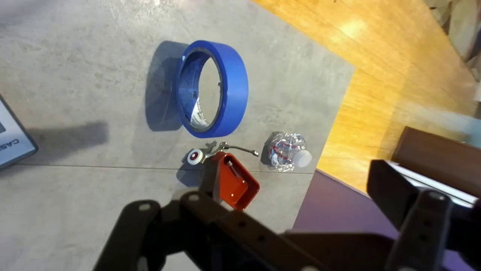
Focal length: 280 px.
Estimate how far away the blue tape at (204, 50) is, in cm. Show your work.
True size: about 9.0 cm
Opposite edges: (203, 137), (218, 43)
Size in pixels = sqrt((218 - 203)^2 + (137 - 43)^2) = 95 px
Depth = focal length * true size / size in pixels = 280 * 9.0 / 95 = 26.5 cm
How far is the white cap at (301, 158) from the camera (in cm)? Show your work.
True size: about 3.1 cm
Opposite edges: (294, 166), (309, 151)
Size in pixels = sqrt((309 - 294)^2 + (166 - 151)^2) = 21 px
Depth = focal length * true size / size in pixels = 280 * 3.1 / 21 = 41.3 cm
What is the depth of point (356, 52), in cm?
183.6
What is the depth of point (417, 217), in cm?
9.3
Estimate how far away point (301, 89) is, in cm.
44.1
